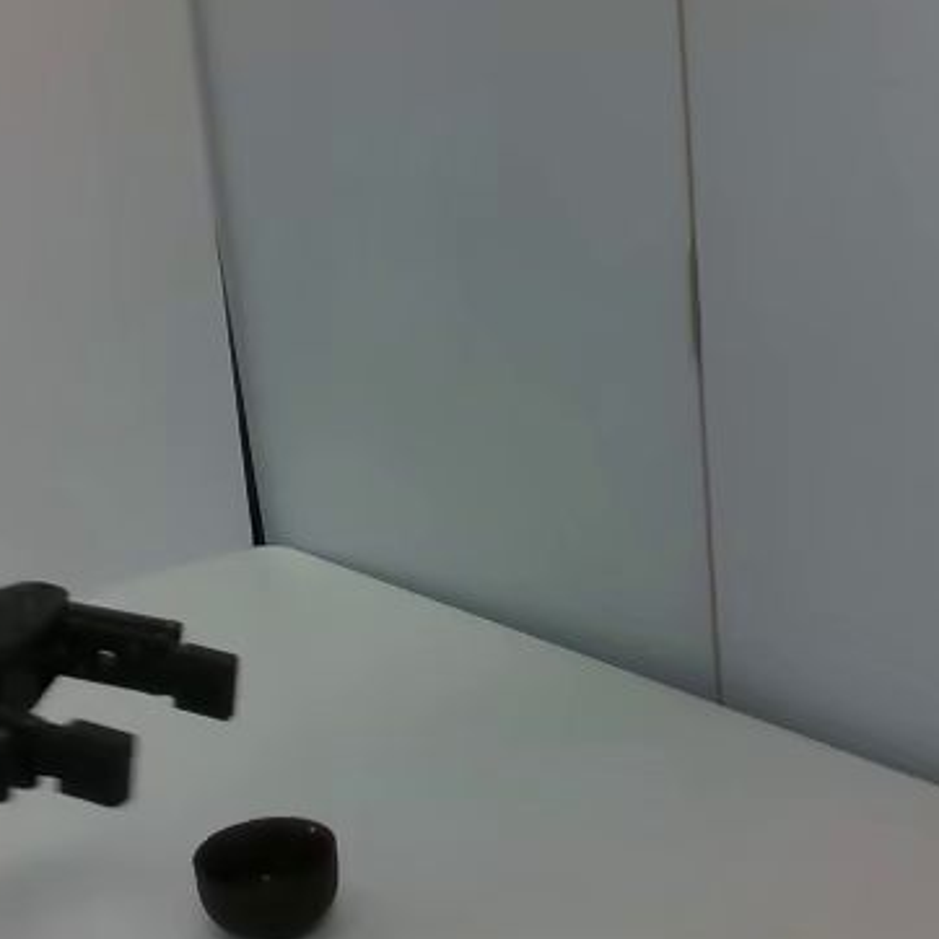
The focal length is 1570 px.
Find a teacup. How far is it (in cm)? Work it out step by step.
Pixel: (268, 878)
Endpoints: (198, 889), (337, 873)
Span in pixels = sqrt((337 - 198)^2 + (889 - 873)^2) = 140 px
True span ≈ 4.9 cm
Distance = focal length * true span / span in pixels = 1570 * 4.9 / 140 = 55.0 cm
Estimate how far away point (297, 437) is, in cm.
97.9
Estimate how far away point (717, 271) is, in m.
0.655
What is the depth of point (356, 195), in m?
0.854
